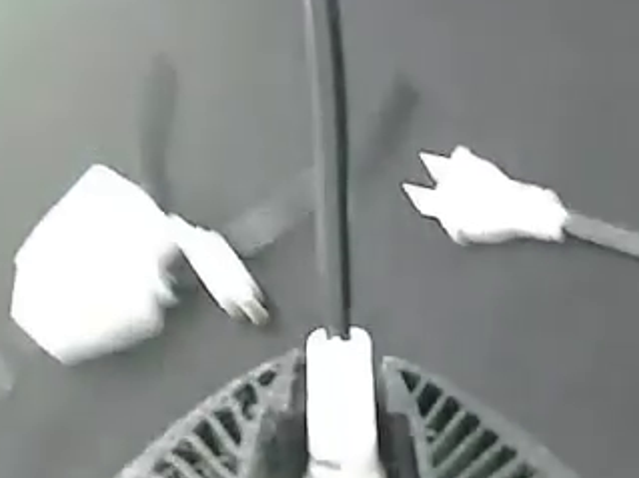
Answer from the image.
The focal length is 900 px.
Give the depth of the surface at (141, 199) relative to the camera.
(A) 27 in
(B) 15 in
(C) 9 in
B
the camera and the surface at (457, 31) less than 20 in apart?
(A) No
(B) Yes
B
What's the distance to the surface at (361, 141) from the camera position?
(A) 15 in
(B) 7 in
A
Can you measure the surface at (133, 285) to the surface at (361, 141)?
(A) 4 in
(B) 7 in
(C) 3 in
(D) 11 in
A
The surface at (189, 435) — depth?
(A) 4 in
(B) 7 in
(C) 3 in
A
